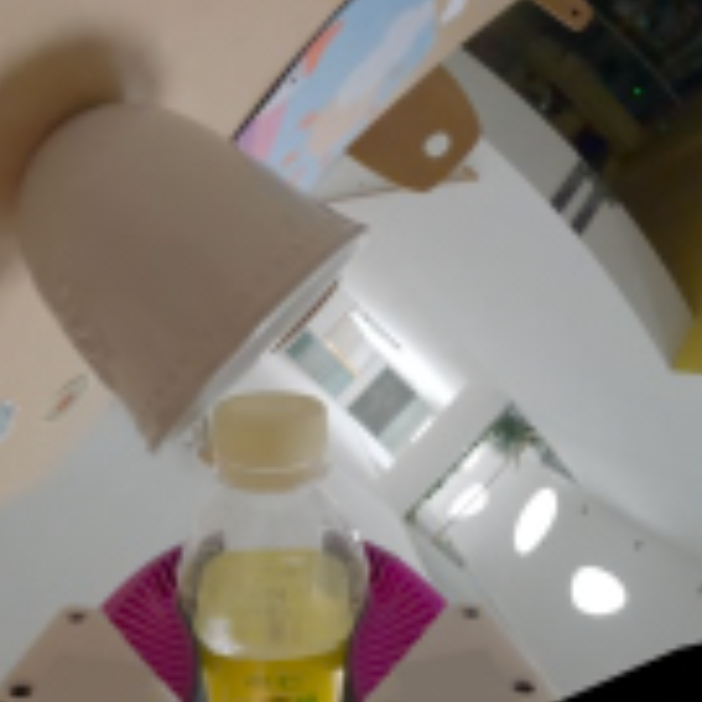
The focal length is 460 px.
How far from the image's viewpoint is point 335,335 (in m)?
6.609

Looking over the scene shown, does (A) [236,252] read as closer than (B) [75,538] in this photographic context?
Yes

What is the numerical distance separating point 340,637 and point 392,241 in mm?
5597

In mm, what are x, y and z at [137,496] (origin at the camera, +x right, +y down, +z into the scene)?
(-1263, 883, 2431)

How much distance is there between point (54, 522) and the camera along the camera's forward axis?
1665 millimetres

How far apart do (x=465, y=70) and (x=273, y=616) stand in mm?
4059

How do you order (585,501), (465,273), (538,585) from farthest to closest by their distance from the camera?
(585,501) → (538,585) → (465,273)

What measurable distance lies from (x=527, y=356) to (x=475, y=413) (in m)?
1.756

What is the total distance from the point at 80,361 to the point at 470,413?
266.49 inches

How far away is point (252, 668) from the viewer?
0.093 metres

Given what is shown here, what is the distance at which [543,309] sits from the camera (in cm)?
425.9

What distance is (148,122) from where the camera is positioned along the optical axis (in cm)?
10.6

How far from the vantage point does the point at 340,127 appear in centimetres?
36.9

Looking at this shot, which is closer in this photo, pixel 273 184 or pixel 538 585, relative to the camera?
pixel 273 184

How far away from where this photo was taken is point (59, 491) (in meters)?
1.881

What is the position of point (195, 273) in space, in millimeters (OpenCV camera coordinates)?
(-34, -17, 95)

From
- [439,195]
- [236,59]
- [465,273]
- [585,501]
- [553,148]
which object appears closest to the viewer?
[236,59]

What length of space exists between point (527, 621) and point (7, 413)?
6.496 metres

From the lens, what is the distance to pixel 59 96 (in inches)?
3.99

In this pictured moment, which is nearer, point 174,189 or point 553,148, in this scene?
point 174,189

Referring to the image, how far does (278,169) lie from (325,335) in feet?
20.591

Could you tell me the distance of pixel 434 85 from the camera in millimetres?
958

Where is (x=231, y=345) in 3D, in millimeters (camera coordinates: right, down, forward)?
(-25, -1, 93)
